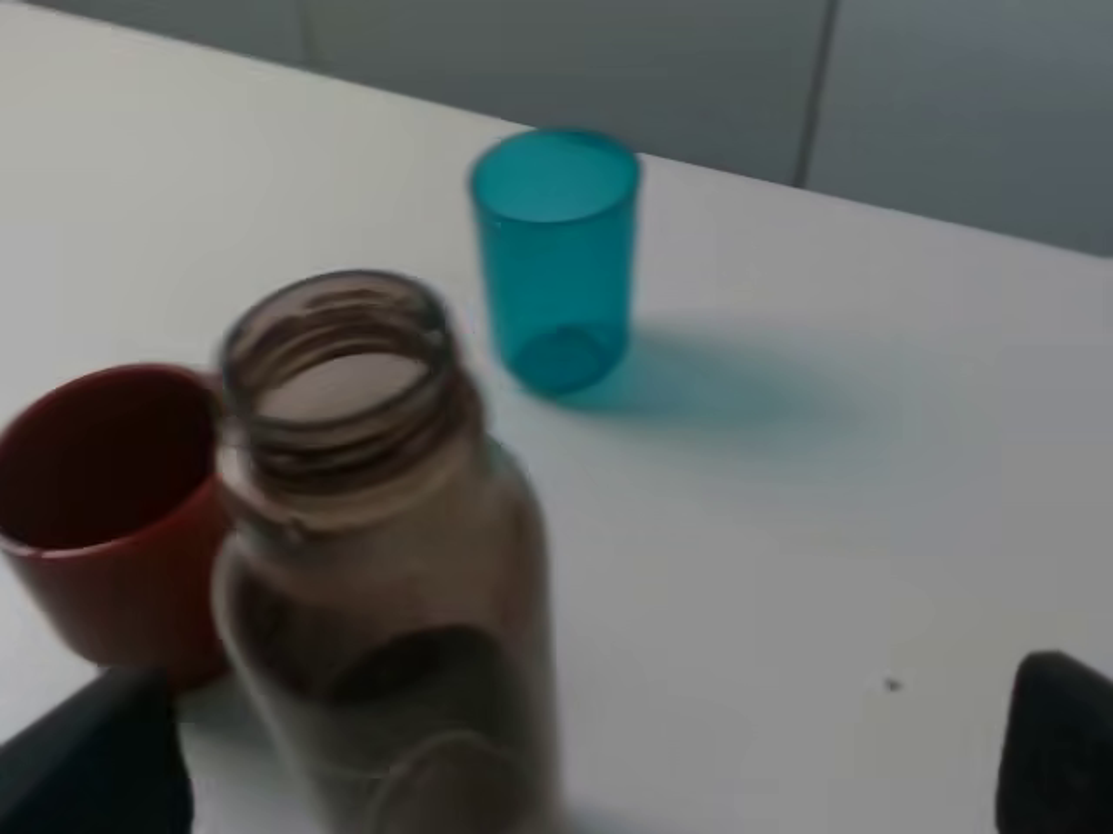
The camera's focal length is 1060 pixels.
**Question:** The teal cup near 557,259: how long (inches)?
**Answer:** 4.3

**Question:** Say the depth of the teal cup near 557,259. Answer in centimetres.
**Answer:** 40.5

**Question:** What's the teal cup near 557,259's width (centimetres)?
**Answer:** 6.1

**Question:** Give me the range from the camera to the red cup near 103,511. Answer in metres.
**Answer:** 0.363

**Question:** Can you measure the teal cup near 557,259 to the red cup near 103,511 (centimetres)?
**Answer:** 18.5

